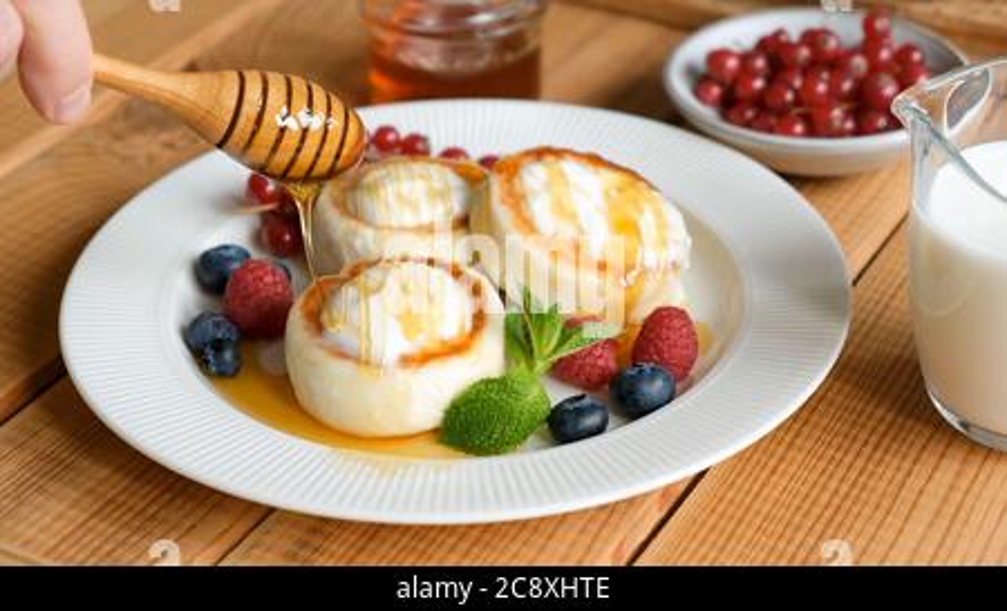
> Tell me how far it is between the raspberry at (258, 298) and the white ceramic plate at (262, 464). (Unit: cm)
About 10.2 centimeters
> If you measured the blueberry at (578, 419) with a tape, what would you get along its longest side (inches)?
About 0.8 inches
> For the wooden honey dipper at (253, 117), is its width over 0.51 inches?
Yes
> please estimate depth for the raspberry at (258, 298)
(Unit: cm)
About 79.2 centimeters
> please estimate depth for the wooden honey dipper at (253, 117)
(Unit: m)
About 0.725 meters
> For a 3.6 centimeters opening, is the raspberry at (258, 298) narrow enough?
Yes
